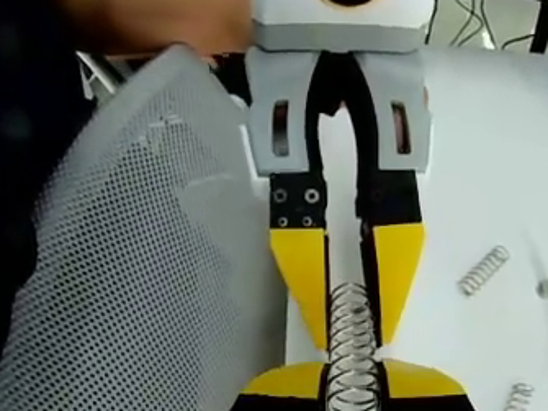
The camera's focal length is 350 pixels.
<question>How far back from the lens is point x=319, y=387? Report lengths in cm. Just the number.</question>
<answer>9.2</answer>
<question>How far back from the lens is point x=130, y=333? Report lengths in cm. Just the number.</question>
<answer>18.5</answer>
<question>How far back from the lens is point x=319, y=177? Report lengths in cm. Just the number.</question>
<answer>13.3</answer>
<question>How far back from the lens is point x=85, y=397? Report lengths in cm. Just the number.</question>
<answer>14.9</answer>
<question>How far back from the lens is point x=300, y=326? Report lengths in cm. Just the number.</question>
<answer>25.0</answer>
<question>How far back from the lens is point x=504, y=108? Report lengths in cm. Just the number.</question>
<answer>35.6</answer>
